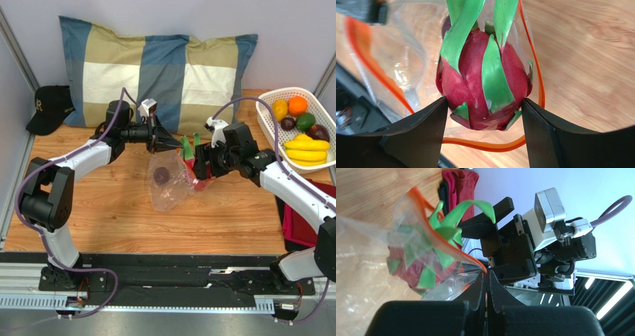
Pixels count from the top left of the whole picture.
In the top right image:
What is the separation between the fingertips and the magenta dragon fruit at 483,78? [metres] 0.041 m.
